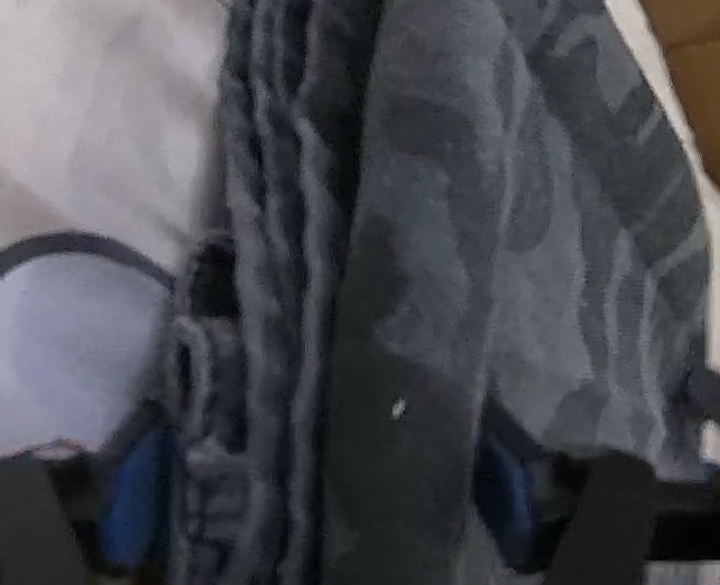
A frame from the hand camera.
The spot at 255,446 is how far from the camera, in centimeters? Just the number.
12.8
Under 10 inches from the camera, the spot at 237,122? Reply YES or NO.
YES
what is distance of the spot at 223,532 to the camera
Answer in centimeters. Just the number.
12.6
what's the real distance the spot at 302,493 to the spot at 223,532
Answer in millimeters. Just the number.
14
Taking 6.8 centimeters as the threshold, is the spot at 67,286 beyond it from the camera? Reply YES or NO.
YES
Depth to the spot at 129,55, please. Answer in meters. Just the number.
0.154
